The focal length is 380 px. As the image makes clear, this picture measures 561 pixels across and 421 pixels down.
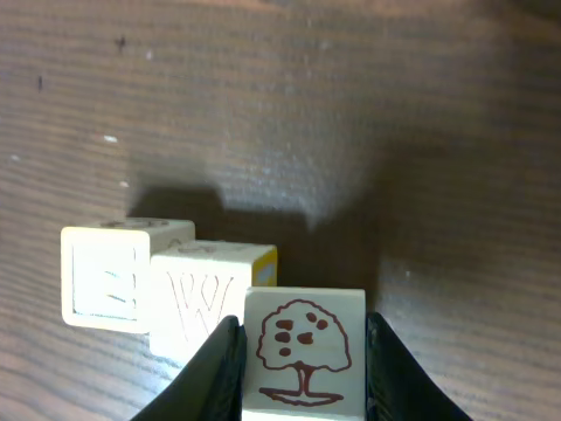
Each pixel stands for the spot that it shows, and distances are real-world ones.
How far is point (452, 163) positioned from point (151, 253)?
0.315ft

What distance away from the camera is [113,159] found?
0.144 metres

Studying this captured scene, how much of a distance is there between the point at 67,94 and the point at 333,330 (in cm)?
13.3

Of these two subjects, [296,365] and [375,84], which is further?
[375,84]

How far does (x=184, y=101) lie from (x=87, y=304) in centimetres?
7.4

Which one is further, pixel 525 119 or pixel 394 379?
pixel 525 119

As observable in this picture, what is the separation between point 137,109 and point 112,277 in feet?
0.207

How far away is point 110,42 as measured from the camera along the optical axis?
0.466 feet

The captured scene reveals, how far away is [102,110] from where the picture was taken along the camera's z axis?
0.474 feet

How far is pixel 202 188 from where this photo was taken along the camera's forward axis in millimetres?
137

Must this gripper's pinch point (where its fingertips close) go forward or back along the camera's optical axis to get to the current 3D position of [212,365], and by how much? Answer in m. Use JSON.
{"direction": "back", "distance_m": 0.026}

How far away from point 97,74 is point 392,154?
0.112 metres

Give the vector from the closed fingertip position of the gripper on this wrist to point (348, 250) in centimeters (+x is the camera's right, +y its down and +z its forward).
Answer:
(1.9, -2.1, 3.1)

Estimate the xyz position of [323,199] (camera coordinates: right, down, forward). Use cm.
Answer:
(1.4, -0.4, 12.7)

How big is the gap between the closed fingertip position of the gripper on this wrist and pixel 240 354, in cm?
1.6

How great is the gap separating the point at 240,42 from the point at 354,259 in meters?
0.084

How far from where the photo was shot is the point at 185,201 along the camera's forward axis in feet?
0.455

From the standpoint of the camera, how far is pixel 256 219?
0.436ft

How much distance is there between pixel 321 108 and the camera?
12.6cm

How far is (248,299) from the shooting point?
9.0 cm

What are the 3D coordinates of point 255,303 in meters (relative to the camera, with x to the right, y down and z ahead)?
(-0.006, 0.022, 0.090)

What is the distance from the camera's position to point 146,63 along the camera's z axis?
13.9 cm

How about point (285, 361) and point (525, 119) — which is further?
point (525, 119)

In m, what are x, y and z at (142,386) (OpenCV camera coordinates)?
(-0.053, 0.068, 0.148)

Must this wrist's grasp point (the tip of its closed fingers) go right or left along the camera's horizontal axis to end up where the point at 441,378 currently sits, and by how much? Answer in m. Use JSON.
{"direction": "right", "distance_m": 0.049}
